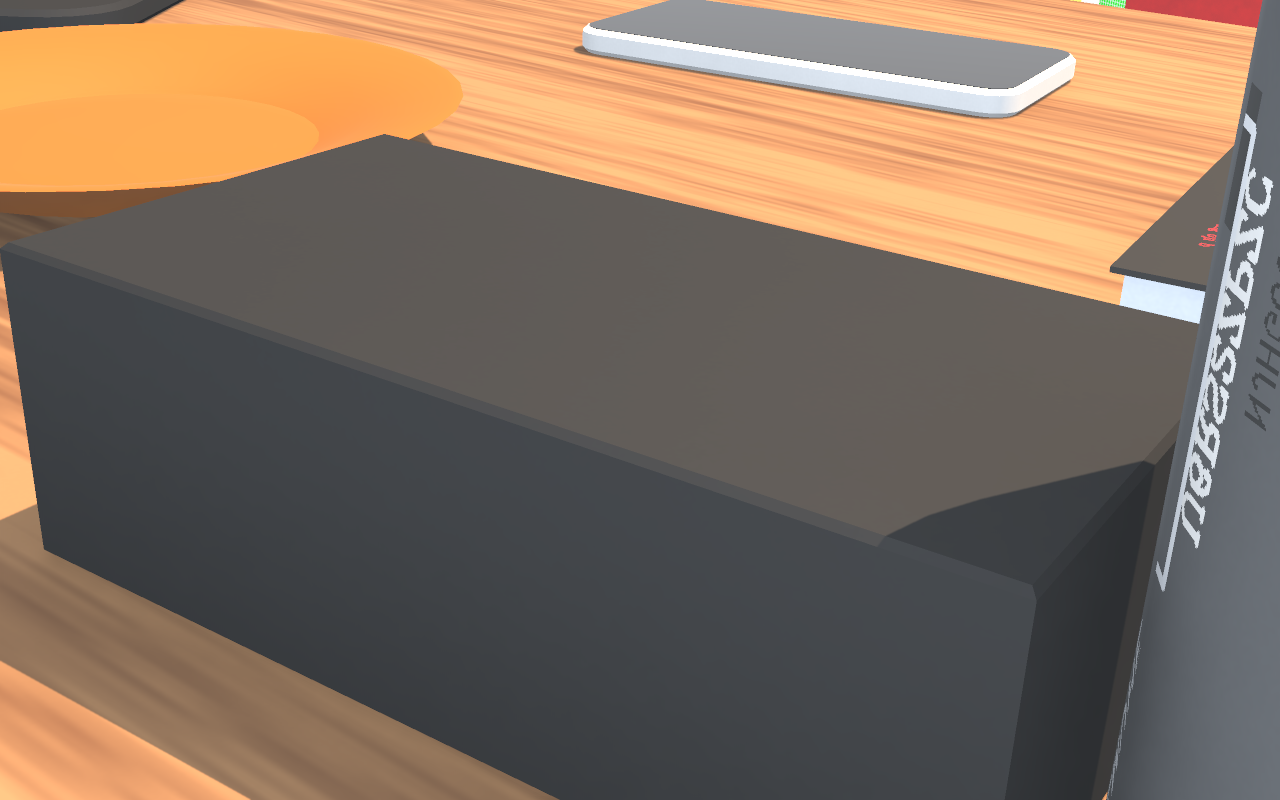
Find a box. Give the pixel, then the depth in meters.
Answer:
(611, 475), 0.145 meters

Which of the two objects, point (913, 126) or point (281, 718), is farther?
point (913, 126)

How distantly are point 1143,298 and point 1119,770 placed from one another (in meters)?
0.112

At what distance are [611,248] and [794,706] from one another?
0.241 ft

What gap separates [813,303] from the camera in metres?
0.180

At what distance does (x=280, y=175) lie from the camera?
220mm

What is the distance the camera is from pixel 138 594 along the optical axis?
19.9 centimetres

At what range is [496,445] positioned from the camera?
153 mm

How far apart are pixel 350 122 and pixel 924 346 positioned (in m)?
0.248

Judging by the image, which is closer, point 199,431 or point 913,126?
point 199,431

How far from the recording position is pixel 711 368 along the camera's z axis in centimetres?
16.2

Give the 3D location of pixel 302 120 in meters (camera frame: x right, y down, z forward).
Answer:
(-0.087, -0.072, 0.401)

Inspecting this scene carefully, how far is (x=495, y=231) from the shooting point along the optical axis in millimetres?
200

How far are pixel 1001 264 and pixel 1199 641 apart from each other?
0.703ft

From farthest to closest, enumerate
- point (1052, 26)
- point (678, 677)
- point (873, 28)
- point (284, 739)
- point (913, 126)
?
1. point (1052, 26)
2. point (873, 28)
3. point (913, 126)
4. point (284, 739)
5. point (678, 677)

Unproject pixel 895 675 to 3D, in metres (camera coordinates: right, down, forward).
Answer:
(0.022, 0.024, 0.134)

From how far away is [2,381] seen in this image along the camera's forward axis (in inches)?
10.19

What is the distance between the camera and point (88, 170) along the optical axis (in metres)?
0.355
